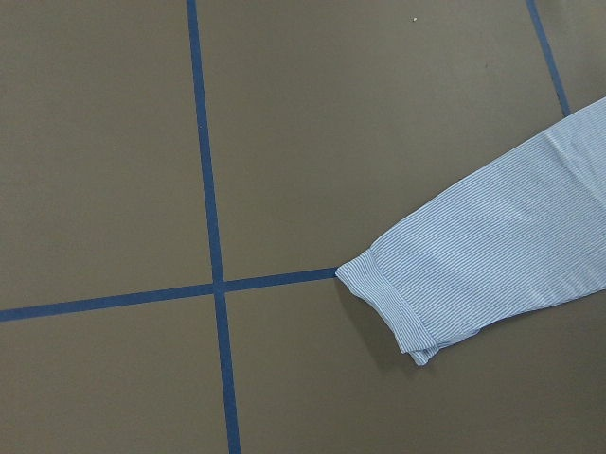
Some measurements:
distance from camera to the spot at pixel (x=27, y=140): 0.428 m
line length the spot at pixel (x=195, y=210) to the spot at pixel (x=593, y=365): 0.412 m
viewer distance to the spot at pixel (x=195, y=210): 0.425 m
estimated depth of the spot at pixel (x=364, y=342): 0.409 m
